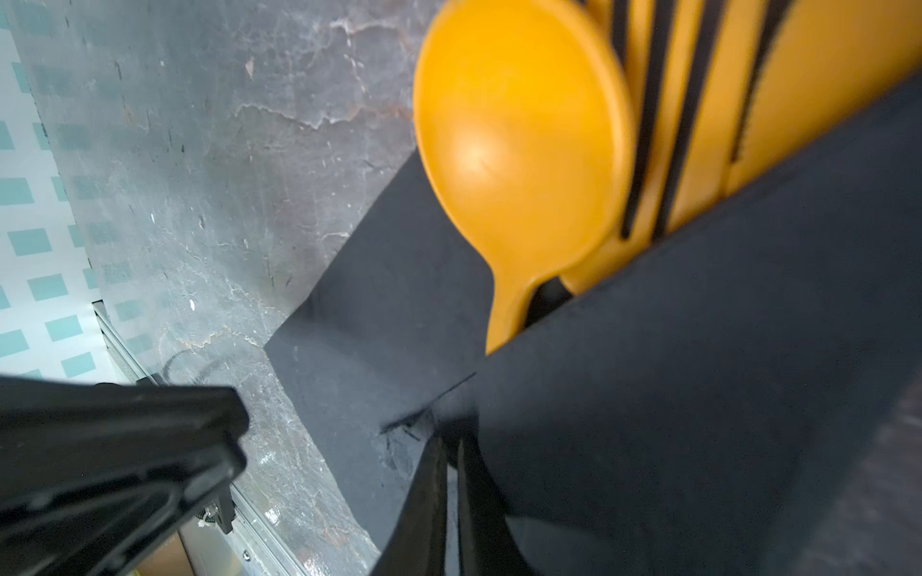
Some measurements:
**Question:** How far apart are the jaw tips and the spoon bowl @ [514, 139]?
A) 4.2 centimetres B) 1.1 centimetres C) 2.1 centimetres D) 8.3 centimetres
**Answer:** D

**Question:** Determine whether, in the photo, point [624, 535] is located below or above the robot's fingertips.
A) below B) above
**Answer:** A

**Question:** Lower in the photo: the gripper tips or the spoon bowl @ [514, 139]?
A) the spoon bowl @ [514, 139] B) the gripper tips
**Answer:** B

